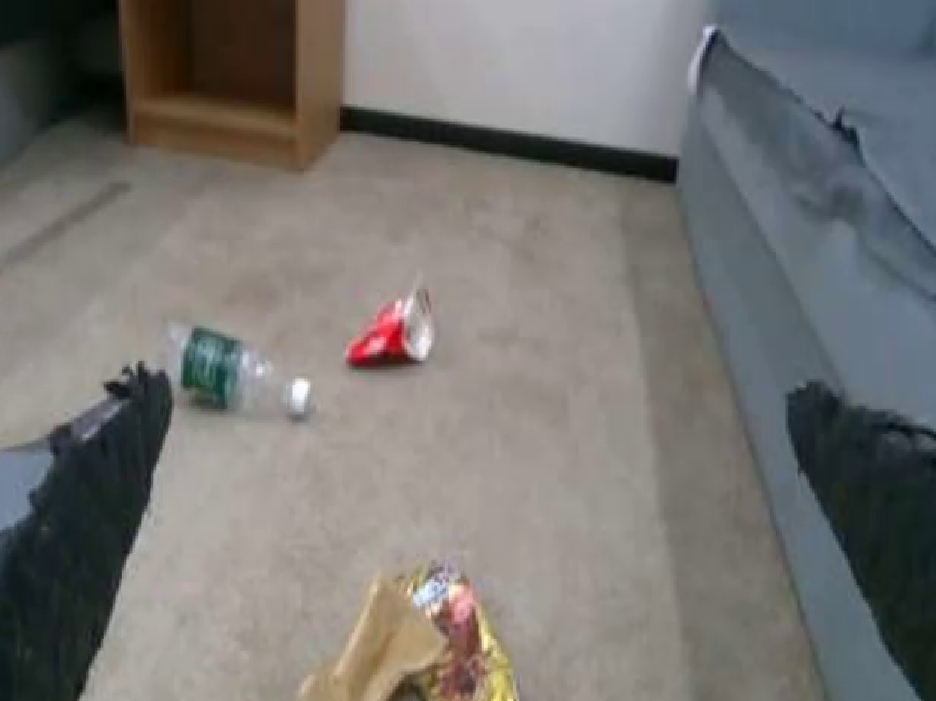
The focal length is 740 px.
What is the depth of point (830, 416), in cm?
10.9
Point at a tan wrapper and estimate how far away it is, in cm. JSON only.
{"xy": [395, 644], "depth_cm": 56.7}
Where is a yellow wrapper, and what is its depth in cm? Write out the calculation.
Location: (471, 694)
Edge pixels: (422, 693), (505, 656)
Size in pixels = sqrt((505 - 422)**2 + (693 - 656)**2) = 91 px
Actual size ~ 7.1 cm
Depth = focal length * actual size / size in pixels = 740 * 7.1 / 91 = 57.7 cm
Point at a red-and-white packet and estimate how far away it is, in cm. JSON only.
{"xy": [399, 334], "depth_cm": 96.8}
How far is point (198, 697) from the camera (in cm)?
56.8
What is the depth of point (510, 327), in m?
1.095
